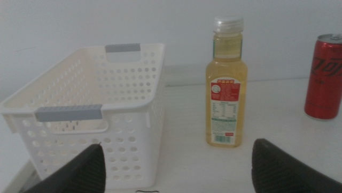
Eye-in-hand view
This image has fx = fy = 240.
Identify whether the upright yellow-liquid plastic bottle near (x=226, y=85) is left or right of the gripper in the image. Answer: Hmm, right.
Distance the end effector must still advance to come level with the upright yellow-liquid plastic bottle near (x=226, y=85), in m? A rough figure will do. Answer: About 0.22m.
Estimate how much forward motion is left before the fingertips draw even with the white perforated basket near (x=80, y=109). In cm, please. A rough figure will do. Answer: 13cm from the fingertips.
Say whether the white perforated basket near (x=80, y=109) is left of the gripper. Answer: Yes
